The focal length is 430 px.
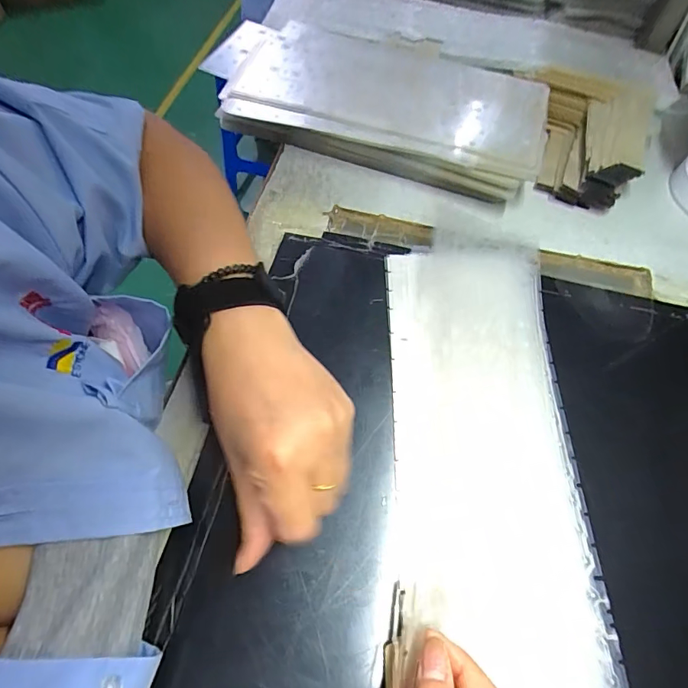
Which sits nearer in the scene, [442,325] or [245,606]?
[245,606]

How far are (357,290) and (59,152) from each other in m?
0.224

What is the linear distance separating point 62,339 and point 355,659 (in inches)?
9.51

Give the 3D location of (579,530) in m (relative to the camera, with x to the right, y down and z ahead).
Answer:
(0.156, 0.124, 0.285)

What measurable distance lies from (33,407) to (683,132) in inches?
27.34

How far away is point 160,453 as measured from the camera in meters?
0.246

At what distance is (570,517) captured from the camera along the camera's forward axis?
0.945 feet

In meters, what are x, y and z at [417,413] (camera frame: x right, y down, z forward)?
(0.055, 0.053, 0.324)

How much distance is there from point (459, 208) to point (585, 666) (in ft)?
1.183

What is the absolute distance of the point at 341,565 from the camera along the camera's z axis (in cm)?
27.5

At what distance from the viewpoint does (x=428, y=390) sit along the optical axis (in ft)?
1.088

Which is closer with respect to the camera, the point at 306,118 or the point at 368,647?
the point at 368,647

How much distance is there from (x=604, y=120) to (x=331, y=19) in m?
0.322

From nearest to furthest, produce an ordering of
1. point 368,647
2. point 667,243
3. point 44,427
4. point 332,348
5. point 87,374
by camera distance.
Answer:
1. point 44,427
2. point 87,374
3. point 368,647
4. point 332,348
5. point 667,243

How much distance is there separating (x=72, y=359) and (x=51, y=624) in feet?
0.407

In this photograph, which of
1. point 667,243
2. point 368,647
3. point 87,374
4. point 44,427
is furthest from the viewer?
point 667,243

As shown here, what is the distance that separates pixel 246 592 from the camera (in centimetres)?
26.9

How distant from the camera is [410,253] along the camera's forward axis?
39.1 cm

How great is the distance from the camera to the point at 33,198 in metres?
0.209

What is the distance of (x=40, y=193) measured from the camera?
21.3 cm

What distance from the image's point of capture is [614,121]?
422 mm

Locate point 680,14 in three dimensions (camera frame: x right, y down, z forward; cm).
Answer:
(37.0, -36.3, 47.1)

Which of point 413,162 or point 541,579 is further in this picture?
point 413,162
